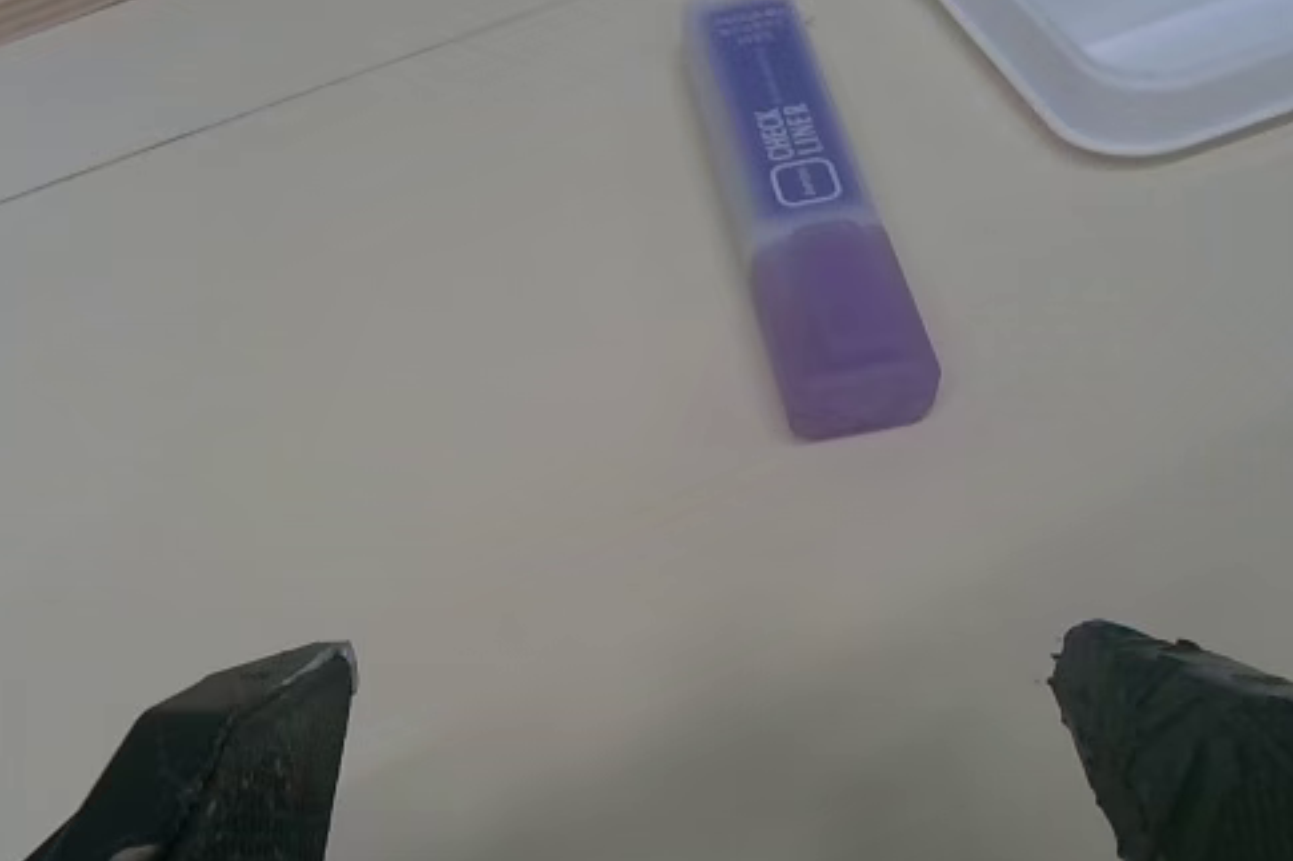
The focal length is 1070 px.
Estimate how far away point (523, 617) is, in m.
0.173
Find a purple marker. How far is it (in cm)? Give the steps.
Pixel: (806, 217)
Edge pixels: (735, 233), (868, 194)
Size in pixels = sqrt((868 - 735)^2 + (233 - 194)^2) = 139 px
True size ≈ 2.5 cm
Distance = focal length * true size / size in pixels = 1070 * 2.5 / 139 = 19.2 cm
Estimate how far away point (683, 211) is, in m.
0.218
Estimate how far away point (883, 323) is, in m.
0.177
